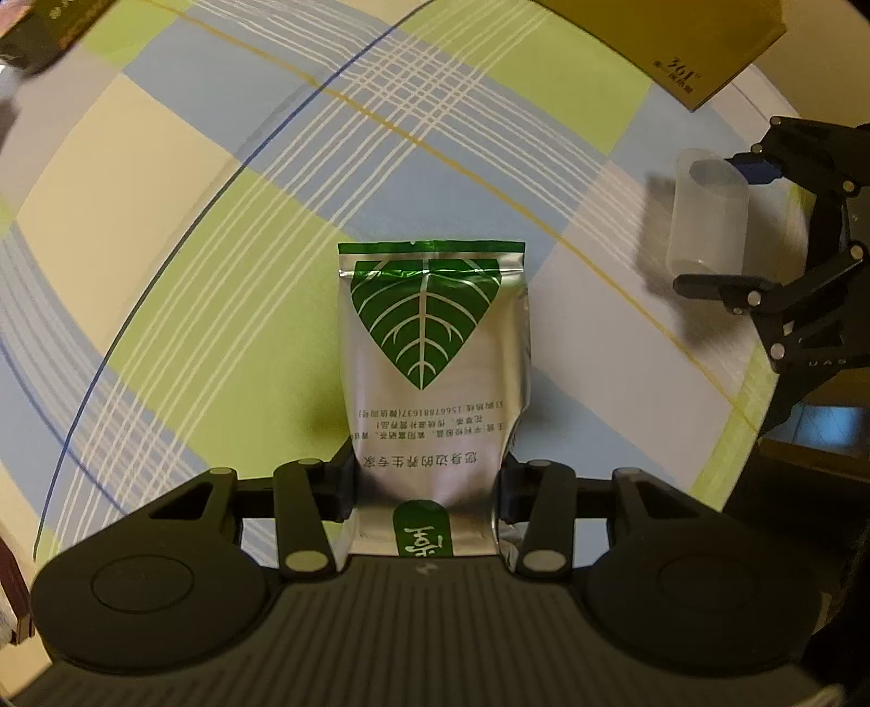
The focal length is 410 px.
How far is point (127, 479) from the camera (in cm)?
18.9
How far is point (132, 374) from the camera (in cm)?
19.3
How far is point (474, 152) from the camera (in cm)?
21.8
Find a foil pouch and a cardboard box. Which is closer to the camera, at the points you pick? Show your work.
Foil pouch: pixel (433, 317), depth: about 14.0 cm
Cardboard box: pixel (635, 28), depth: about 19.9 cm
Depths: 14.0 < 19.9
Answer: foil pouch
